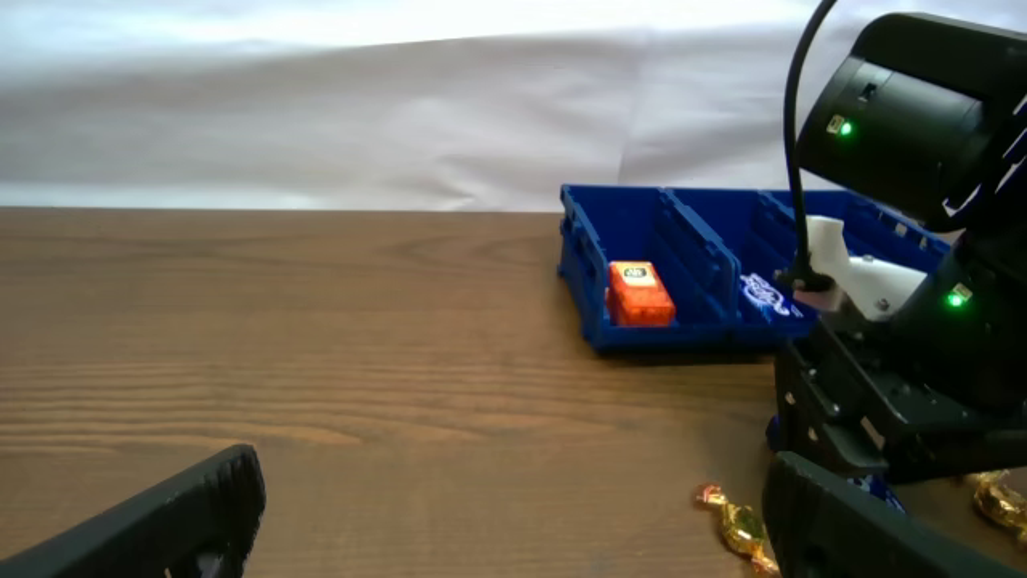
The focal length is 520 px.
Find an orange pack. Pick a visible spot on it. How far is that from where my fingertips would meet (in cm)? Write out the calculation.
Where the fingertips would meet: pixel (503, 483), depth ≈ 9.6 cm
Orange pack: pixel (639, 304), depth ≈ 39.0 cm
Forward = object depth - fingertip depth = 39.0 - 9.6 = 29.4 cm
Right of the fingertips ≈ 10.3 cm
Down from the fingertips ≈ -2.5 cm
Straight-line distance = √(forward² + right² + down²) = √(29.4² + 10.3² + (-2.5)²) = 31.3 cm
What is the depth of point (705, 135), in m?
0.596
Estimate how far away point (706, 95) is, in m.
0.571
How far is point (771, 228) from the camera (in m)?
0.474
